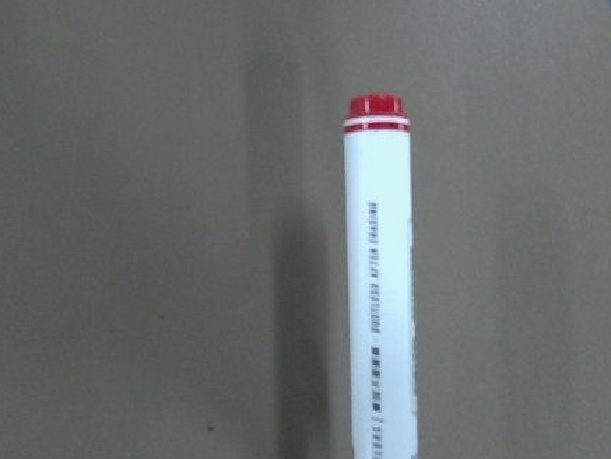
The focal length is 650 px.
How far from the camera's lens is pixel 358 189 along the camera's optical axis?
0.446ft

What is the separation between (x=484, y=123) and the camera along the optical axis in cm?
20.2

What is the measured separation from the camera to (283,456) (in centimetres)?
19.8

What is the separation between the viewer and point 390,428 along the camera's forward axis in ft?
0.45

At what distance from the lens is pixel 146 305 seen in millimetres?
199

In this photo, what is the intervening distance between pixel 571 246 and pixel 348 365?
0.259ft

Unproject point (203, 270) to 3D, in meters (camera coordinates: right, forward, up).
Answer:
(-0.031, 0.199, -0.012)

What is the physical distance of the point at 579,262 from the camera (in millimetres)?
200

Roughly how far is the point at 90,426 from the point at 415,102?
138 millimetres

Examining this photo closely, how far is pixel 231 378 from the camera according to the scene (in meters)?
0.20

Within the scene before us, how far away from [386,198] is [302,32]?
8.9 centimetres

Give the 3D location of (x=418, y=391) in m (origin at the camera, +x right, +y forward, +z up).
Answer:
(0.035, 0.199, -0.049)

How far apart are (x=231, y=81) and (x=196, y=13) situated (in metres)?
0.02

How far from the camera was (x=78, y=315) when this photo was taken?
199 mm

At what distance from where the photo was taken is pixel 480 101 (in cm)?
20.2

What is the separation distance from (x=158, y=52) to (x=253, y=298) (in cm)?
8.1

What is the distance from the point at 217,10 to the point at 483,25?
0.277 feet

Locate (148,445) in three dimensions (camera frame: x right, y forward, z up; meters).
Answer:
(-0.046, 0.198, -0.064)
